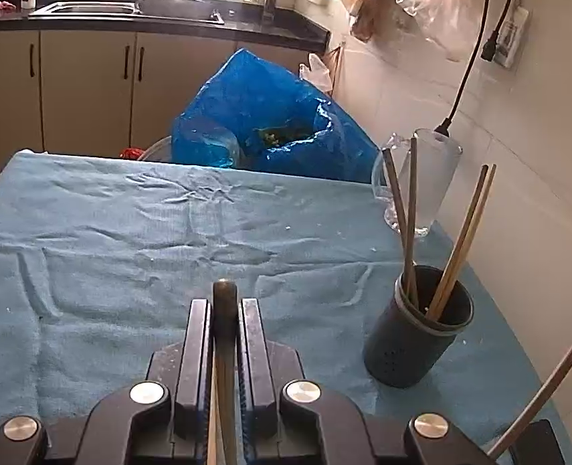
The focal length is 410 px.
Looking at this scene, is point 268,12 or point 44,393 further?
point 268,12

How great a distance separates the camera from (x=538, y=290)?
1.913 ft

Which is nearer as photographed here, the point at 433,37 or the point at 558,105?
the point at 558,105

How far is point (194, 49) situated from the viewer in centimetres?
137.7

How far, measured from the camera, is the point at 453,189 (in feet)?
2.668

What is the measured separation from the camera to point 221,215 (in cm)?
55.4

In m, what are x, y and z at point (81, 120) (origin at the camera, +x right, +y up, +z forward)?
(-0.795, 0.439, 1.425)

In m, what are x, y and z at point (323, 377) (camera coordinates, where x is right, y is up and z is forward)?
(0.039, -0.141, 0.385)

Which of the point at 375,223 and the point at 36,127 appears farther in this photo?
the point at 36,127

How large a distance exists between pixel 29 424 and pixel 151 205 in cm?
49.2

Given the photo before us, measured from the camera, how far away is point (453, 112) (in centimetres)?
78.3

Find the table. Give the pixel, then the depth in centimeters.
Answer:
[122,239], 46.6 centimeters

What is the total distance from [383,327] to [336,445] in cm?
33.3

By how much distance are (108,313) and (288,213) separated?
30.5 centimetres

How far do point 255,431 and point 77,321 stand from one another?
34.2cm

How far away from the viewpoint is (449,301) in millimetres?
389

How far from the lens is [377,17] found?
3.425 feet

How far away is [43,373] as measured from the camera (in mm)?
297
